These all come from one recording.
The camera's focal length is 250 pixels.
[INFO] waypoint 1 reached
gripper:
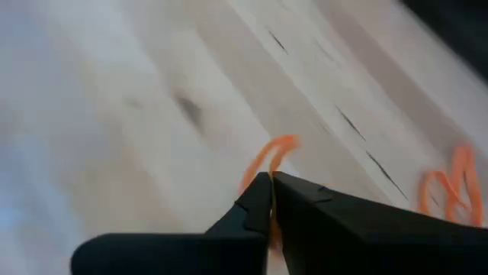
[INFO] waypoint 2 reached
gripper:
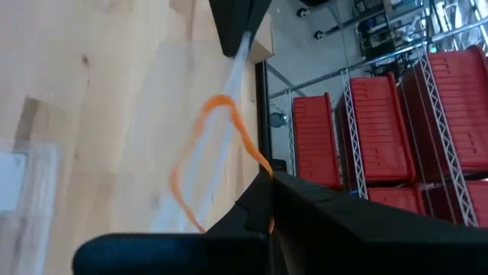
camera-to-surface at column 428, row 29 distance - 116 centimetres.
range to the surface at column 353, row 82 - 128 centimetres.
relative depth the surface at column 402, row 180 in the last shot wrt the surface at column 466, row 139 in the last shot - 17 centimetres.
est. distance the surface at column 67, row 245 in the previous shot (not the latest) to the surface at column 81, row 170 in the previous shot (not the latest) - 5 centimetres.
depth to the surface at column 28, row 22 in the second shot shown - 23 centimetres.
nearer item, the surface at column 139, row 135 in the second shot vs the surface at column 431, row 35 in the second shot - The surface at column 139, row 135 in the second shot.
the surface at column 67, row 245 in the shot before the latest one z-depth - 16 centimetres.
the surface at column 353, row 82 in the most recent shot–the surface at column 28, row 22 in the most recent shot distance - 131 centimetres.
